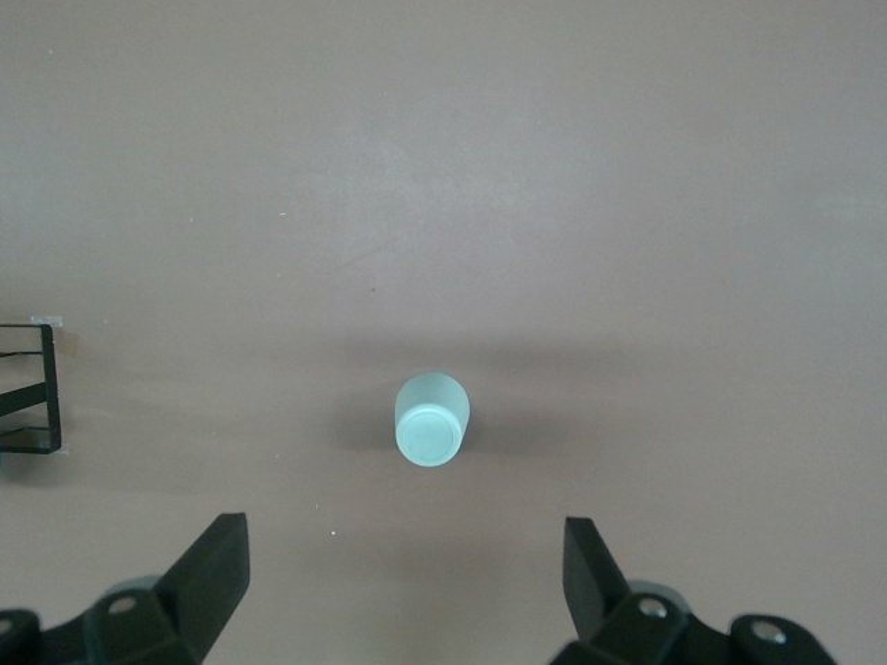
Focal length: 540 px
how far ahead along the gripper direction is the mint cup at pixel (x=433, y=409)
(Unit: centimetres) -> 28.1 centimetres
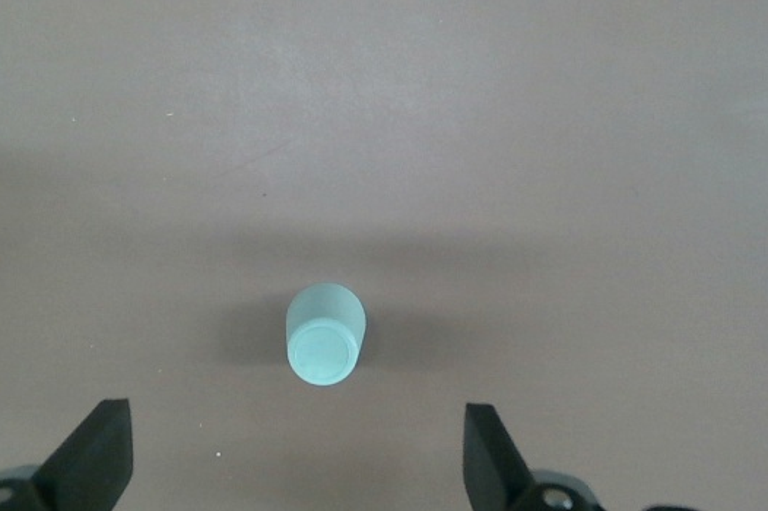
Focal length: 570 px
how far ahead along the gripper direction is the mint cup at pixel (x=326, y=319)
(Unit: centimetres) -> 27.7 centimetres
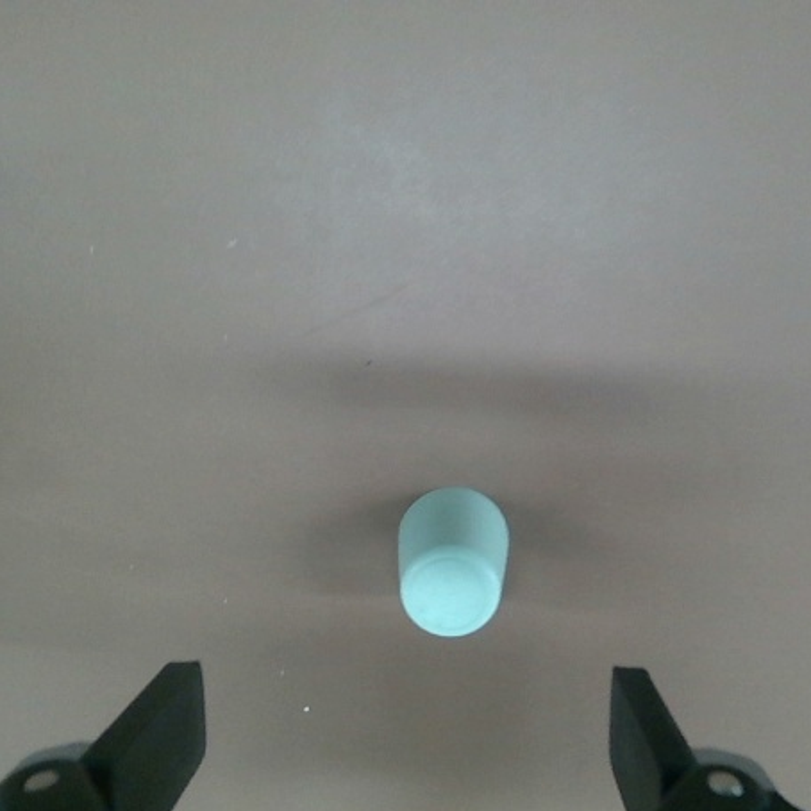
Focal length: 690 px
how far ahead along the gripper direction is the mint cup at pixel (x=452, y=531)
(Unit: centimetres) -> 23.5 centimetres
